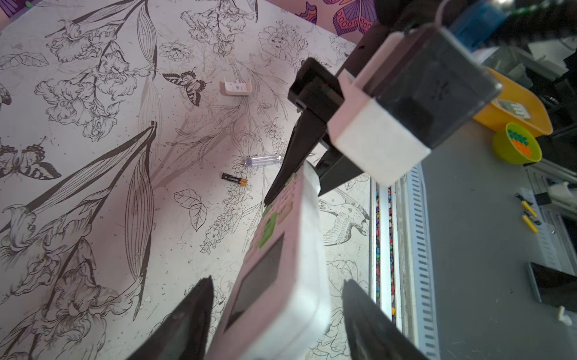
(1) Order the point at column 199, row 138 and the point at column 467, row 55 by distance to the camera: which is closest?
Solution: the point at column 467, row 55
(2) Give me the difference in range between the point at column 180, row 120 and the point at column 417, row 151, the first being farther.
Solution: 29.0 cm
(3) Is the point at column 245, row 38 more in the foreground than the point at column 474, row 76? (Y/N)
Solution: N
(4) Find the distance between the point at column 234, row 238 and the camera.
Solution: 31.6 cm
